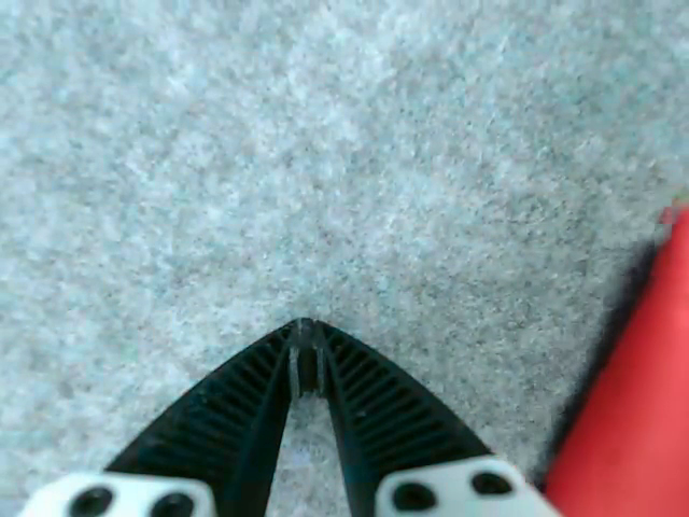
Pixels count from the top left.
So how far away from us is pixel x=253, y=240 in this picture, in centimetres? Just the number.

11.0

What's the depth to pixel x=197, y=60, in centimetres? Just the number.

10.2

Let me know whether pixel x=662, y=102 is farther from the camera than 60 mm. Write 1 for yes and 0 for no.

1

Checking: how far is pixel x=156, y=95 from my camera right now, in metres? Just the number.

0.103

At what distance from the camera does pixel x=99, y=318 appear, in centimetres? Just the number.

11.1

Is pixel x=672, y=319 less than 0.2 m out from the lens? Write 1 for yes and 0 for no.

1

